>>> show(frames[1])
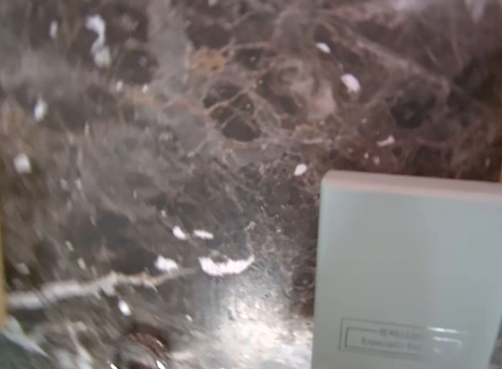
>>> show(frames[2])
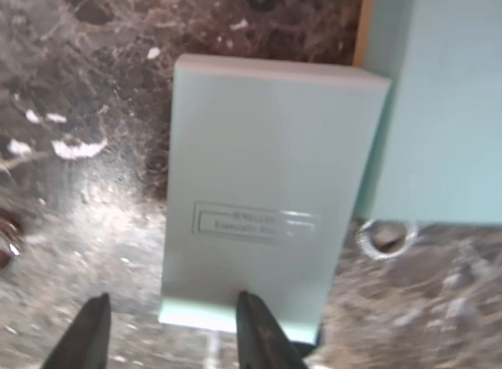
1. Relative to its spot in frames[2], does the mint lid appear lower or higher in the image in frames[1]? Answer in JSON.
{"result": "lower"}
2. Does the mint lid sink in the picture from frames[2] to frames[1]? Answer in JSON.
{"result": "yes"}
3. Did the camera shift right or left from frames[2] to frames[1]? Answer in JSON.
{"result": "left"}
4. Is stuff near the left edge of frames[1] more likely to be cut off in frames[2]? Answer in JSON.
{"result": "yes"}
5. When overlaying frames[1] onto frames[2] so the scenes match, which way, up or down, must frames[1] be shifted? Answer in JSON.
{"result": "up"}
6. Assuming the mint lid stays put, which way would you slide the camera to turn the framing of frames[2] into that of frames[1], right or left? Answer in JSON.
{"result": "left"}
